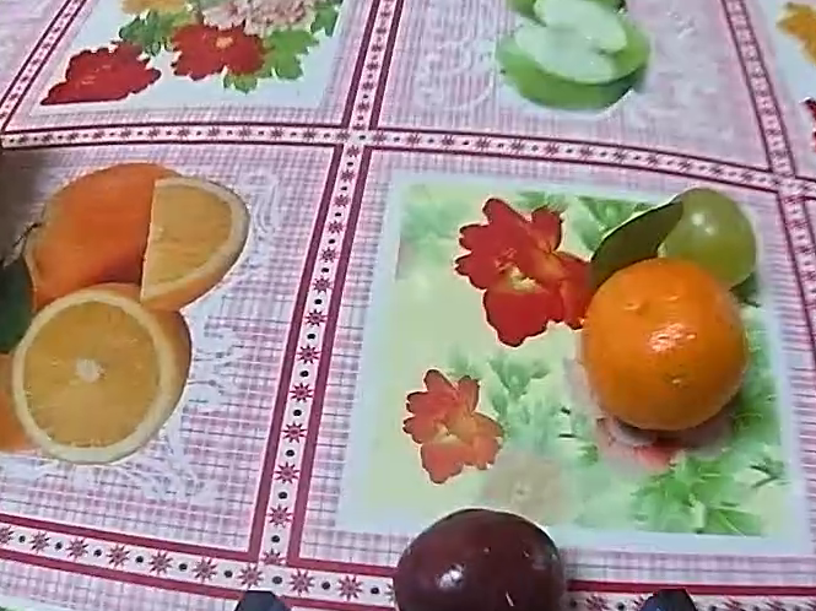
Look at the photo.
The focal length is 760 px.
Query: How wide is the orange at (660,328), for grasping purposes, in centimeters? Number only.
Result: 3.3
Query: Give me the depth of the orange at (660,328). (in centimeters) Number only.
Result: 13.7
